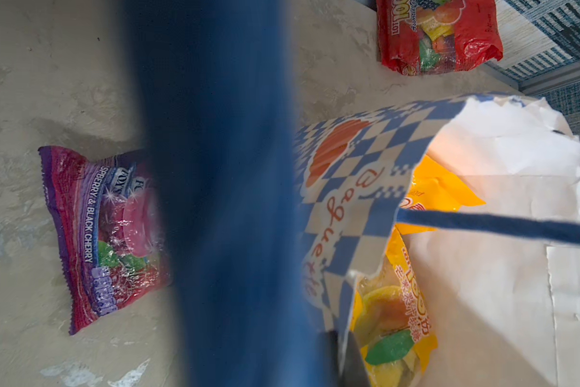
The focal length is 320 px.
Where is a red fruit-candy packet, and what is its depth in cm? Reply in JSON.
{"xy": [437, 14], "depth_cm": 46.6}
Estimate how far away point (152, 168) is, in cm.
26.2
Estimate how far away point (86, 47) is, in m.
0.293
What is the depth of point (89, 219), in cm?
25.0
